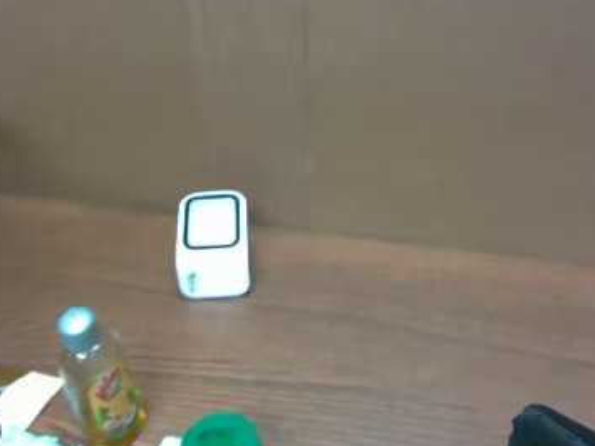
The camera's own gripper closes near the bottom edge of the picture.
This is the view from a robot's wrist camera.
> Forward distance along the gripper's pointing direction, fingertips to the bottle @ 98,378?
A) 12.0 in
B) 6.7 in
A
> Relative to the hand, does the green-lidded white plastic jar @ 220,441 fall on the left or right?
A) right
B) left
B
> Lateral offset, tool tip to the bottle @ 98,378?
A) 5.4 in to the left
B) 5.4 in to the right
A
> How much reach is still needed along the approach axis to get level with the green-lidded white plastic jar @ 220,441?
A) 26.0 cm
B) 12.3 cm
A
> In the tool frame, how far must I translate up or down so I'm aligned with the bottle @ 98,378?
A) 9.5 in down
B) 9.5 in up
A
